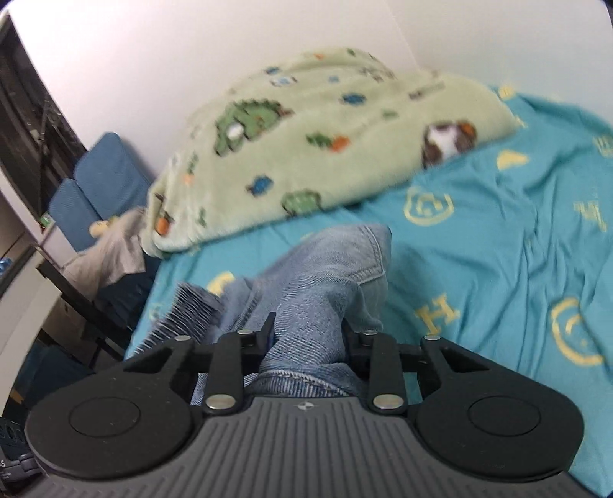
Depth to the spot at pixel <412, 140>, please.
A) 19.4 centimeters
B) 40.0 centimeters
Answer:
B
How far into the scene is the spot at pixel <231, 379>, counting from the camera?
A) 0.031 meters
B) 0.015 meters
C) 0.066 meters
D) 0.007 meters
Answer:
C
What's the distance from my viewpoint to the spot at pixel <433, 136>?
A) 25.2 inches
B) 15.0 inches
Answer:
B
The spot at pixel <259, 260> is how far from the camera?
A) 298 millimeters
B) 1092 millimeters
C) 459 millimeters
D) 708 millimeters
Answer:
C
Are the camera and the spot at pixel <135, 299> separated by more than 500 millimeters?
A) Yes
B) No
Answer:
A
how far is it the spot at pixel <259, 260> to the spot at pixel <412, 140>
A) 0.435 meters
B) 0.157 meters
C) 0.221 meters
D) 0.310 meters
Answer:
D
